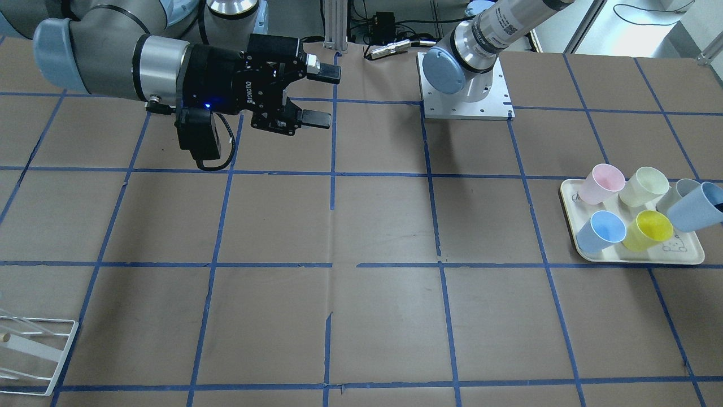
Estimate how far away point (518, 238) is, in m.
0.902
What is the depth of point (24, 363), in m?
0.721
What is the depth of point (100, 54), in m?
0.417
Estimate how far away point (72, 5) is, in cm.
47.1
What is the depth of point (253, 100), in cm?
48.4
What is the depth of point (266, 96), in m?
0.463
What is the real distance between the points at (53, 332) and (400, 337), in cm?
67.1
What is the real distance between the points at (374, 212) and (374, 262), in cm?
12.2
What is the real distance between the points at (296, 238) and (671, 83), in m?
1.205
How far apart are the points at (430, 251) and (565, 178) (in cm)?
40.9
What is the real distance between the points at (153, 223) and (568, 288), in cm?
92.3
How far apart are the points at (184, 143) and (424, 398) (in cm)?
60.6
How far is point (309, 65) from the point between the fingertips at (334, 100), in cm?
6.7
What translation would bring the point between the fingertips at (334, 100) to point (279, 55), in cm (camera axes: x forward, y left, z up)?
-8.0, 5.2, 2.5
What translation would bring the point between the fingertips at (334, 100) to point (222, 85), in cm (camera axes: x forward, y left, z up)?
-5.4, 12.0, 0.2
